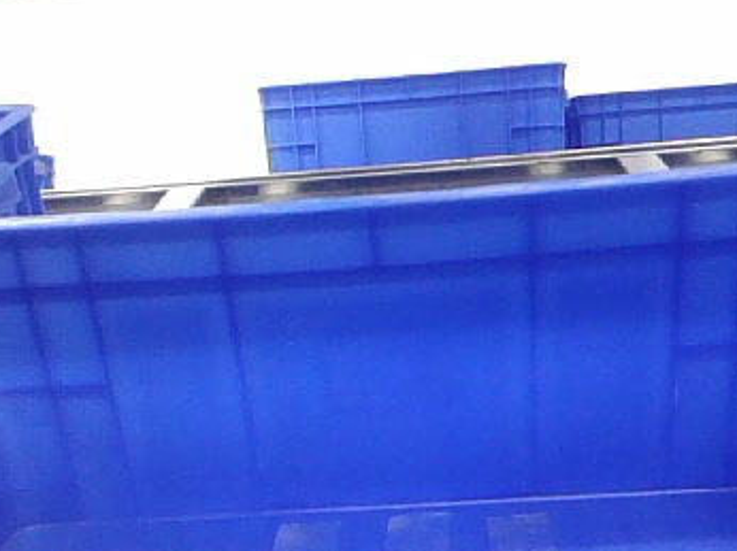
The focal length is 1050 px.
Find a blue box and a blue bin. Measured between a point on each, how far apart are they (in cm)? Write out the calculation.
Blue box: pixel (699, 111), depth ≈ 183.0 cm
Blue bin: pixel (499, 111), depth ≈ 150.3 cm
Gap in the image plane ≈ 39.9 cm
Depth gap = 183.0 − 150.3 = 32.7 cm
Total distance = √(gap in the image plane² + depth gap²) = √(39.9² + 32.7²) = 51.6 cm
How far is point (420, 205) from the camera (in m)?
0.46
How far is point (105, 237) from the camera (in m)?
0.47
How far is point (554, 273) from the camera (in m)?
0.48
